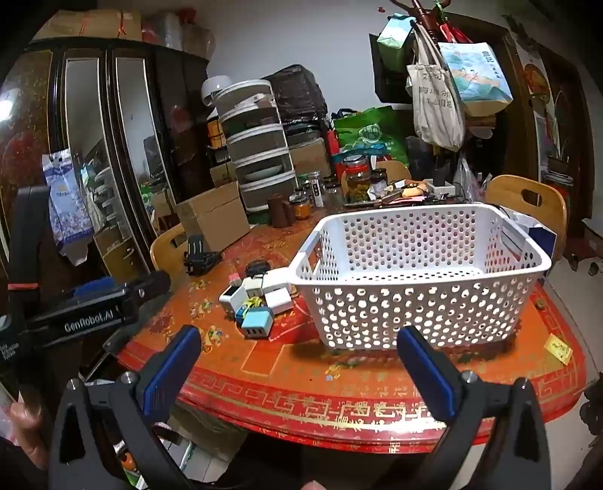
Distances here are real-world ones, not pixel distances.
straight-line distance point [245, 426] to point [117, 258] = 48.0 inches
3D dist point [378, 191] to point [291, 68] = 36.4 inches
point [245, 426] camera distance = 9.0 inches
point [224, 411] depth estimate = 9.6 inches
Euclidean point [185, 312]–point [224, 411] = 11.6 inches
